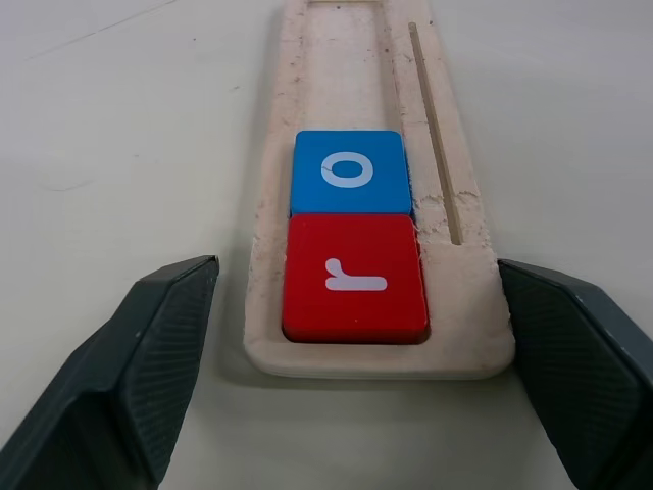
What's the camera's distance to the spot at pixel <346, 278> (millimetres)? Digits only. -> 86
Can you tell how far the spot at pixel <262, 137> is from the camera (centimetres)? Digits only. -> 13.4
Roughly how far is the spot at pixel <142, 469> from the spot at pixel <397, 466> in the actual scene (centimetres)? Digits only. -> 4.8
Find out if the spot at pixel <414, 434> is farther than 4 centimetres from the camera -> yes
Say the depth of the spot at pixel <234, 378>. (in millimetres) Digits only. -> 91
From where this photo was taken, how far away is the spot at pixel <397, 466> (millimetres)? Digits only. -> 81
